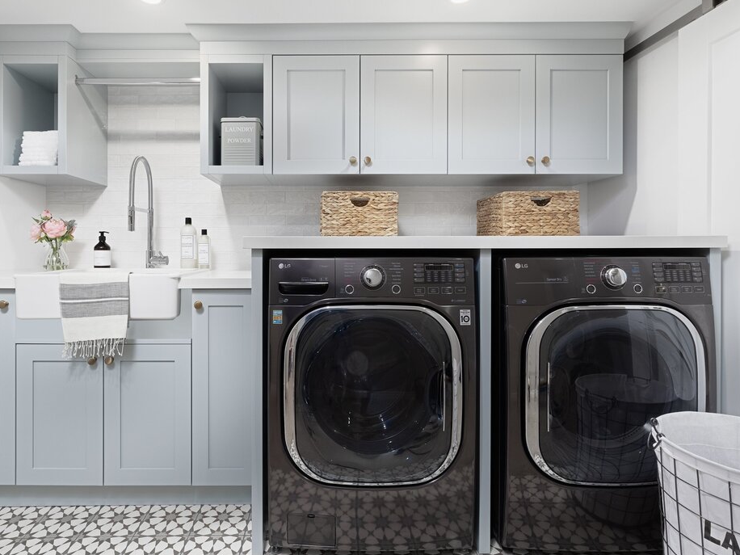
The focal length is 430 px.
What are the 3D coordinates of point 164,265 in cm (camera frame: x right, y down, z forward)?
(-112, -7, 231)

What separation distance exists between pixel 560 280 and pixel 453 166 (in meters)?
0.83

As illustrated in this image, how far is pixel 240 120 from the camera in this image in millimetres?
2015

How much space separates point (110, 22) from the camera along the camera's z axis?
6.20 feet

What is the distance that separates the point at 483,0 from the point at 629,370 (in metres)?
1.52

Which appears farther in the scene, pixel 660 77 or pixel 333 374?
pixel 660 77

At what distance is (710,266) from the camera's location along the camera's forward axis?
1569 millimetres

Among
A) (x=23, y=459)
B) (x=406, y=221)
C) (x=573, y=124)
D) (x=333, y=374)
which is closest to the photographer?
(x=333, y=374)

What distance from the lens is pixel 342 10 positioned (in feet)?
5.99

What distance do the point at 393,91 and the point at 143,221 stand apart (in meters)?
1.50

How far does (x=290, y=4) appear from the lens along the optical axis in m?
1.77

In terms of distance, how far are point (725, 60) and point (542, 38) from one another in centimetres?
70

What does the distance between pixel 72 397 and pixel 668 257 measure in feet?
7.51

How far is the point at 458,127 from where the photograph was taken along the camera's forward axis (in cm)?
204

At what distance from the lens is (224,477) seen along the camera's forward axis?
5.81 ft

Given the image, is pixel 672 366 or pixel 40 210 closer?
pixel 672 366

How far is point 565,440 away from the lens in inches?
58.7

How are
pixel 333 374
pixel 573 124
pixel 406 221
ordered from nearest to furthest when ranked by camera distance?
pixel 333 374 → pixel 573 124 → pixel 406 221

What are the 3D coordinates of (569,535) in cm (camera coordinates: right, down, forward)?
(68, 88, 154)

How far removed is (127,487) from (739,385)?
2.38 meters

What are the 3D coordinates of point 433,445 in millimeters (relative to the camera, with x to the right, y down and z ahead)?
(210, 563, 1486)

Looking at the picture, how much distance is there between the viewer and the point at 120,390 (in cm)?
172

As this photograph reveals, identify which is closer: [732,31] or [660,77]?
[732,31]
